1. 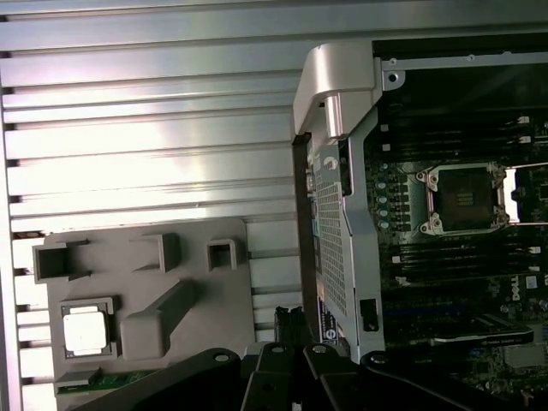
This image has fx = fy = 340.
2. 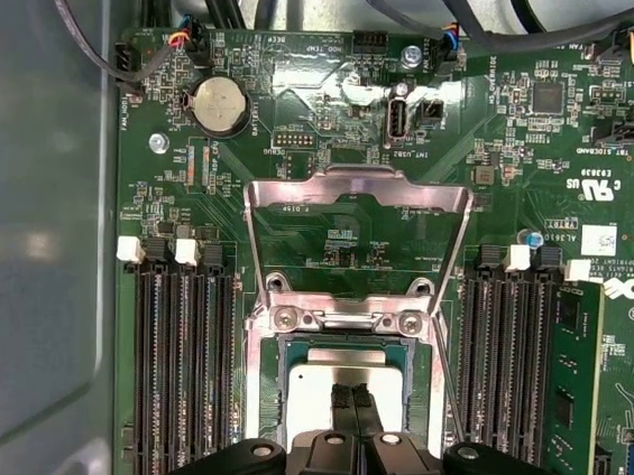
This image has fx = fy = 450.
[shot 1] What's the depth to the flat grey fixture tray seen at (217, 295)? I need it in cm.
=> 36.8
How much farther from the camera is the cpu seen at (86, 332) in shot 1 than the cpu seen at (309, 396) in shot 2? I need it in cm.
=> 18.8
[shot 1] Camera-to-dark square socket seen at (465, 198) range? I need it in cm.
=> 35.9
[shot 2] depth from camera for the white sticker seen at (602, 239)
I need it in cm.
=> 16.6
